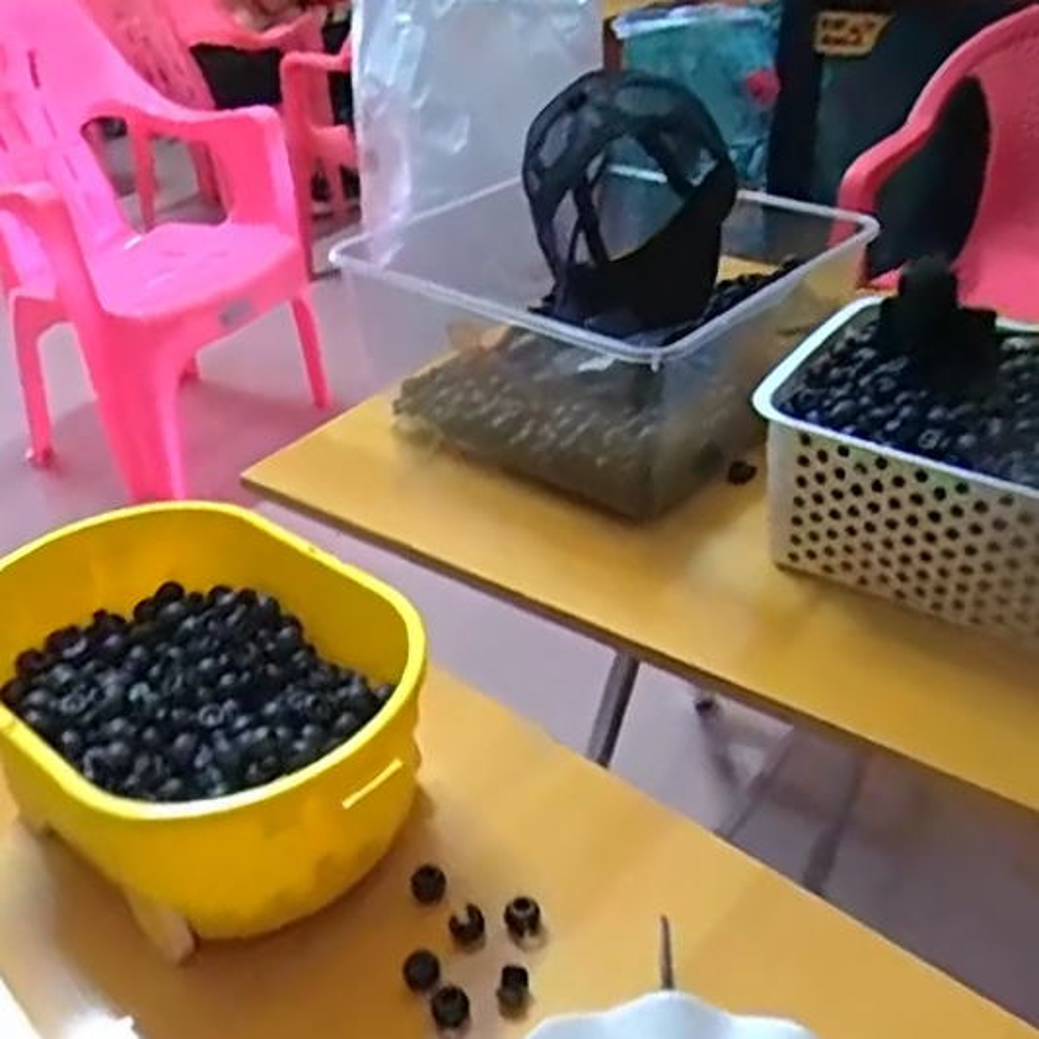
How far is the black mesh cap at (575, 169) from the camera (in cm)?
84.0
